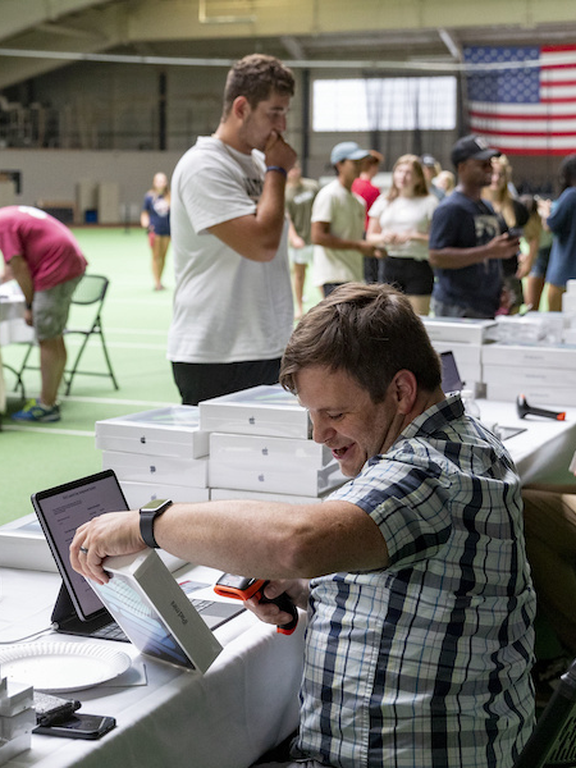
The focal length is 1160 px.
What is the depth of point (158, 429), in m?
2.885
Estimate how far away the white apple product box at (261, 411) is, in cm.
281.1
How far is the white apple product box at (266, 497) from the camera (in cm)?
278.9
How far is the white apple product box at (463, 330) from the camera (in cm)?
476.6
